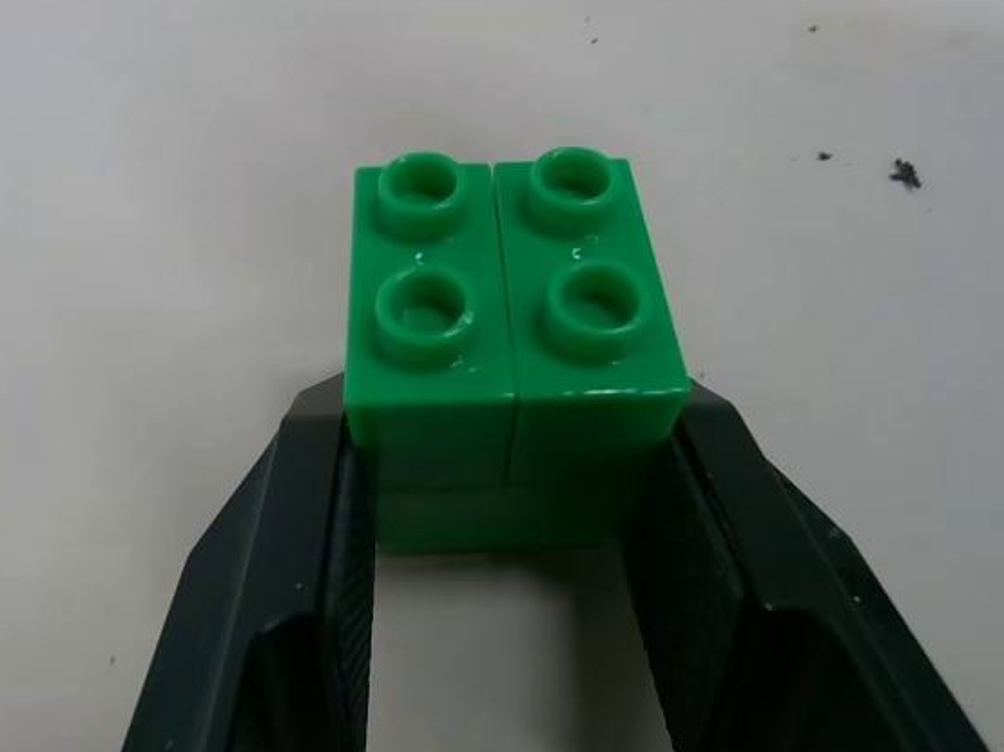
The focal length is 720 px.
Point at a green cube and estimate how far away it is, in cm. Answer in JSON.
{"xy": [430, 395], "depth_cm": 6.9}
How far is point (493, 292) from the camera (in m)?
0.076
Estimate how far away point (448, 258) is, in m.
0.079
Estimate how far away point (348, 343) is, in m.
0.074
